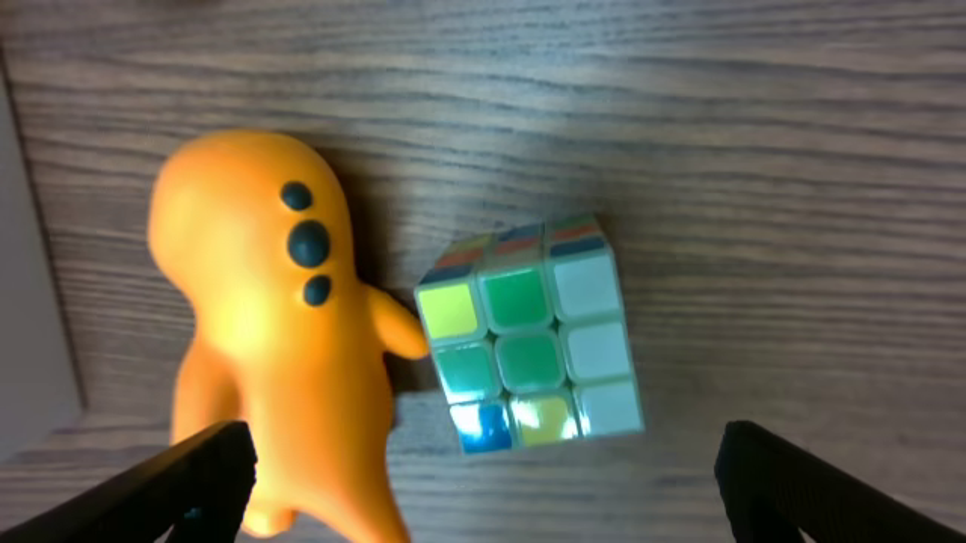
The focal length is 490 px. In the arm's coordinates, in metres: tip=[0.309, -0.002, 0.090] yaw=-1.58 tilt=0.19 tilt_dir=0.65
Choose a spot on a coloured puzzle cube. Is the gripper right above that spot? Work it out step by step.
Coloured puzzle cube: pixel (518, 291)
Going straight down, the gripper lands at: (497, 348)
Offset right in the image ≈ 0.005 m
Offset up in the image ≈ 0.017 m
Image right, in the arm's axes = (cos(yaw), sin(yaw)) = (cos(-1.58), sin(-1.58)) = (-0.009, -1.000)
Image up, in the arm's axes = (-sin(yaw), cos(yaw)) = (1.000, -0.009)
Move = offset right · image right + offset up · image up = 0.005 · (-0.009, -1.000) + 0.017 · (1.000, -0.009) = (0.017, -0.005) m
Goal = tip + move = (0.309, -0.002) + (0.017, -0.005) = (0.326, -0.007) m
Distance to move = √(0.017² + (-0.005)²) = 0.018 m
Lined up (within 0.02 m)? 0.018 < 0.02, so yes
